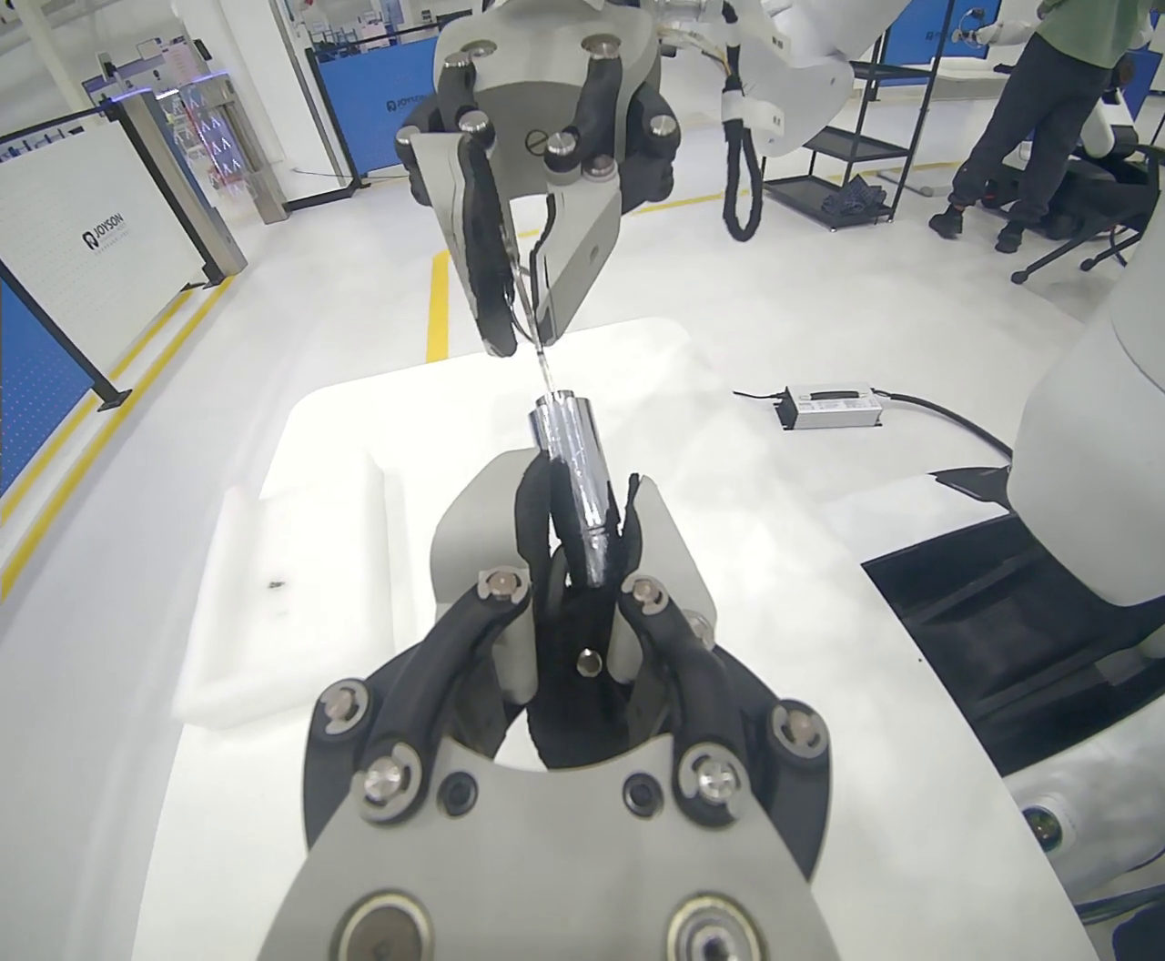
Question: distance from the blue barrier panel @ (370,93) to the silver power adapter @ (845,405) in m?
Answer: 4.878

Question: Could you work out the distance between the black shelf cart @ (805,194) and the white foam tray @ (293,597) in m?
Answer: 3.360

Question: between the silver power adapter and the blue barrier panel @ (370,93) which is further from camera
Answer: blue barrier panel

